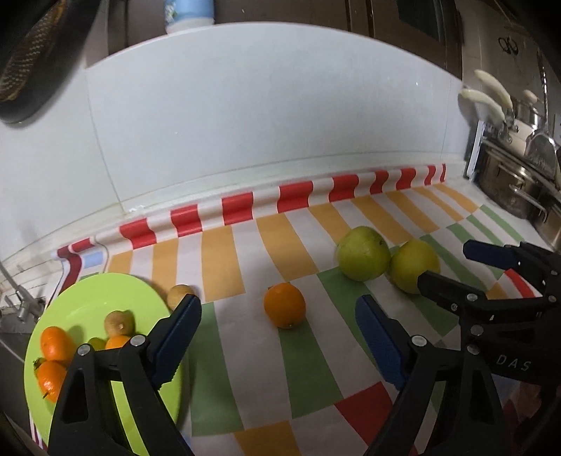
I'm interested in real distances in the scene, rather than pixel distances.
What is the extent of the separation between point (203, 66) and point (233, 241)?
0.206 m

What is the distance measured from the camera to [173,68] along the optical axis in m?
0.155

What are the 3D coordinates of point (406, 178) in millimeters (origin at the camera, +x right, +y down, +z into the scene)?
(223, -104, 316)

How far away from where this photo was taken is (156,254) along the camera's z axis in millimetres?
235

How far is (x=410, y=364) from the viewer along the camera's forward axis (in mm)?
59

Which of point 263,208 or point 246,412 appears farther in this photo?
point 263,208

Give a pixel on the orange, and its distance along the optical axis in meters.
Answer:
(284, 305), 0.152 meters

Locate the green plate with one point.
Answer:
(91, 290)

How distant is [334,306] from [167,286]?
0.164 meters

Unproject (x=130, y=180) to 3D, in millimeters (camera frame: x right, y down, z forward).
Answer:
(-184, -72, 215)

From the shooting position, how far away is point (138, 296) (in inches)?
6.59

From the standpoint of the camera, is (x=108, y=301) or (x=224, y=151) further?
(x=224, y=151)

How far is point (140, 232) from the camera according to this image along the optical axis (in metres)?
0.234

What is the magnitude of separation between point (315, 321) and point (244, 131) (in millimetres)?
216

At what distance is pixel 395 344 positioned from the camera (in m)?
0.066

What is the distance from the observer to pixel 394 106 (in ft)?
0.837

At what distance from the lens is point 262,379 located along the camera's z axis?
12.9cm

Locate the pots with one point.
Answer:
(519, 189)

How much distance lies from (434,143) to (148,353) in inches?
20.03

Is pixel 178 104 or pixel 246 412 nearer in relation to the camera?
pixel 246 412
